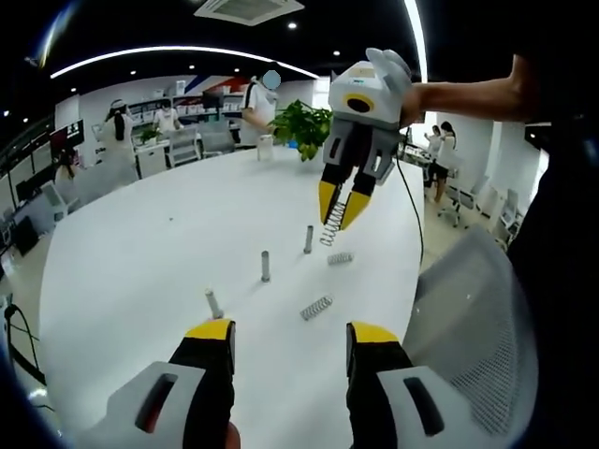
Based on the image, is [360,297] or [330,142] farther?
[360,297]

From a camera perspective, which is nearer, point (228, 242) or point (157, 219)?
point (228, 242)

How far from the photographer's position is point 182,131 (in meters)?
2.328

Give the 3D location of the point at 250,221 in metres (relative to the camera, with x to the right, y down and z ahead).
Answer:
(-0.109, -0.028, 0.479)

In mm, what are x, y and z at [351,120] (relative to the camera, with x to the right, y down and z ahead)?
(64, -126, 190)

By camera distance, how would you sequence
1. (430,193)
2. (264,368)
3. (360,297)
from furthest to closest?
1. (430,193)
2. (360,297)
3. (264,368)

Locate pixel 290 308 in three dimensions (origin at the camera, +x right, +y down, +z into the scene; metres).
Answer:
(-0.006, 0.112, 0.278)

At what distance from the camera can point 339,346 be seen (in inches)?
8.90

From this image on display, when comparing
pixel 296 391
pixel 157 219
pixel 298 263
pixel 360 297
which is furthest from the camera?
pixel 157 219

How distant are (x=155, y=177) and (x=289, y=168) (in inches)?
27.46

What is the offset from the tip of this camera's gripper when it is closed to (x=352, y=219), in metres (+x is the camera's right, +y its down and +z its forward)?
(0.058, -0.073, 0.090)

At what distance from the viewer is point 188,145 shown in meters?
2.488

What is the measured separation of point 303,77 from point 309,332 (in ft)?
22.637

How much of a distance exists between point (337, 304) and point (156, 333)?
0.915 feet

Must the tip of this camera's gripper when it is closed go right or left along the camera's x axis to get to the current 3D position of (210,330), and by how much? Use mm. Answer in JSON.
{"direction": "left", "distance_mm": 45}

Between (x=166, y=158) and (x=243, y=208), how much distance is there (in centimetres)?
271.0

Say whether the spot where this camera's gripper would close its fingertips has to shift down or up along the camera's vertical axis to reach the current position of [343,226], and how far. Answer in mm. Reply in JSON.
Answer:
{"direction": "up", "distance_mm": 65}

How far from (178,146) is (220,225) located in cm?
276.1

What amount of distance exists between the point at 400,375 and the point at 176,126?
186.61 inches

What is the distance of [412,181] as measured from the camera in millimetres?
993

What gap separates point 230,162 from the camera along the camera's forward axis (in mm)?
1009

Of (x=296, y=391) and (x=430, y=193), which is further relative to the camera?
(x=430, y=193)

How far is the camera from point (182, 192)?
2.065ft

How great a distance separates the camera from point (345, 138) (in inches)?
7.89

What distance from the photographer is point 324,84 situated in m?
4.738

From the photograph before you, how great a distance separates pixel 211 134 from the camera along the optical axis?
1951mm

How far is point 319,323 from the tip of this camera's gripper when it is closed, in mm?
162
